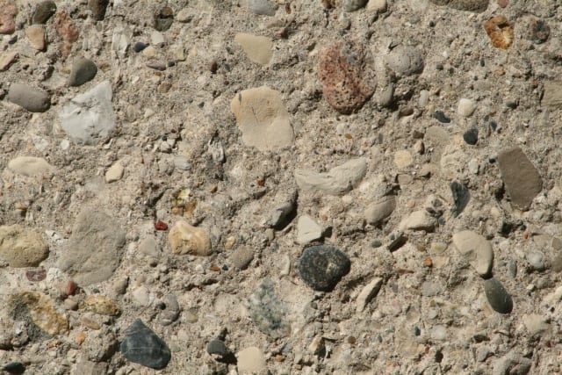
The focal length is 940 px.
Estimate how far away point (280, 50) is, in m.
0.392
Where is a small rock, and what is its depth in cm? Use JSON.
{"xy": [347, 75], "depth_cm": 38.8}
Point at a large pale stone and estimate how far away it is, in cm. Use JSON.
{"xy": [262, 118], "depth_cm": 38.9}
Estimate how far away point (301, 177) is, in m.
0.386
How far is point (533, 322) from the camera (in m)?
0.378
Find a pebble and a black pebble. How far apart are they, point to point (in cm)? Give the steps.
Pebble: pixel (93, 248), depth: about 38.2 cm
Black pebble: pixel (323, 266), depth: about 37.9 cm
Offset in the image plane: about 9.4 cm
Depth offset = 38.2 - 37.9 = 0.3 cm
Distance = sqrt(offset in the image plane^2 + depth offset^2) = sqrt(9.4^2 + 0.3^2) = 9.4 cm
